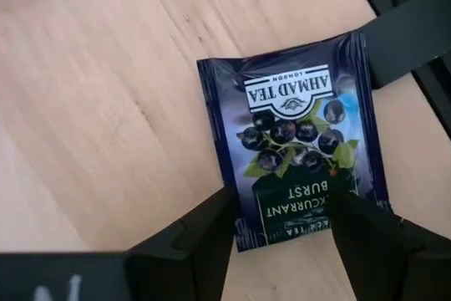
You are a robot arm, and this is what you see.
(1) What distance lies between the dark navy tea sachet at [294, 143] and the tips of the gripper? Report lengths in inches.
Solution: About 0.9 inches.
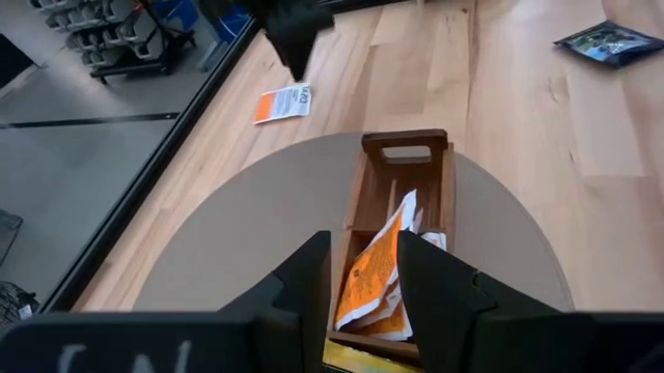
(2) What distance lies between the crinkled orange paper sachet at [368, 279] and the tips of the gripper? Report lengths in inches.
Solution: About 4.0 inches.
